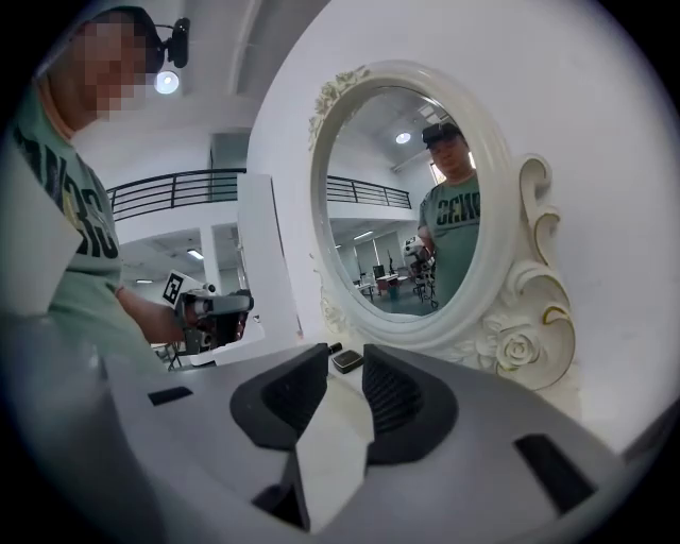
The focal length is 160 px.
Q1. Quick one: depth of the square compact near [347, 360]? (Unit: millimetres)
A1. Approx. 370 mm.

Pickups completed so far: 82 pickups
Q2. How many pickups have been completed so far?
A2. So far, 82 pickups have been completed.

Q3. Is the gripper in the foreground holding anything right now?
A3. No, its jaws look open and empty.

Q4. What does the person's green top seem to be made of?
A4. Soft fabric, like a T-shirt

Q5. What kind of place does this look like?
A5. It looks like a bright indoor space with white walls and an upper level with a black railing.

